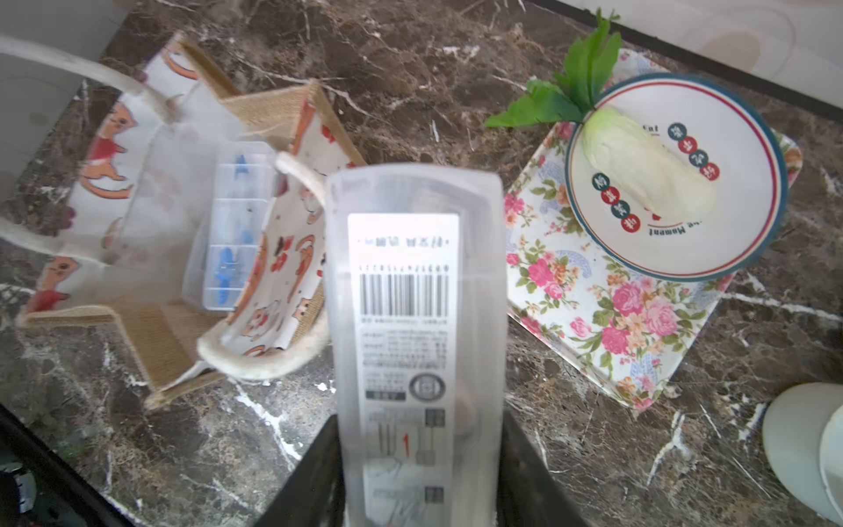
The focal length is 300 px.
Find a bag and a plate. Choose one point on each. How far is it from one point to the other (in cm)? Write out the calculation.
Bag: pixel (138, 202), depth ≈ 23.7 cm
Plate: pixel (709, 128), depth ≈ 29.1 cm
Gap in the image plane ≈ 51.8 cm
Depth gap = 29.1 − 23.7 = 5.4 cm
Total distance = √(gap in the image plane² + depth gap²) = √(51.8² + 5.4²) = 52.1 cm
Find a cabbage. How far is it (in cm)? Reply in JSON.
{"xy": [663, 183], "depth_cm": 26.6}
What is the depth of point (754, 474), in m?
0.27
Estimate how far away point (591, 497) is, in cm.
27.7
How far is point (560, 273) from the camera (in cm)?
30.6
